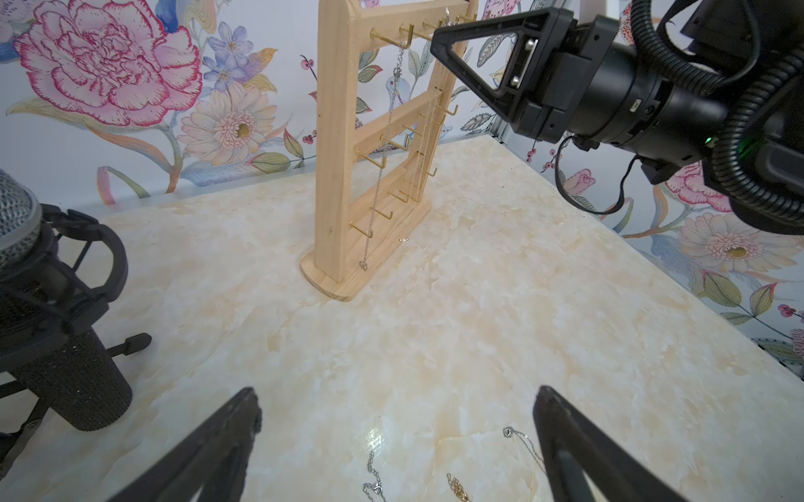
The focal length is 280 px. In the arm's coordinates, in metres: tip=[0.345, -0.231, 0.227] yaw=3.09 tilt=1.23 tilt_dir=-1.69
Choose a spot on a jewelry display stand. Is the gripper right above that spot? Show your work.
Jewelry display stand: at (336, 269)
Spot straight below the gripper: (351, 480)
Gap right in the image: about -0.042 m
Gap up in the image: about 0.185 m
Image right, in the arm's axes = (cos(yaw), sin(yaw)) = (cos(3.09), sin(3.09)) = (-0.999, 0.052)
Image up, in the arm's axes = (-sin(yaw), cos(yaw)) = (-0.052, -0.999)
Move = gap right * image right + gap up * image up = -0.042 * (-0.999, 0.052) + 0.185 * (-0.052, -0.999) = (0.032, -0.187) m
New position = tip + move = (0.345, -0.231) + (0.032, -0.187) = (0.377, -0.418) m
Distance to move = sqrt(0.032^2 + (-0.187)^2) = 0.190 m
Lined up (within 0.02 m)? 0.190 >= 0.02, so no
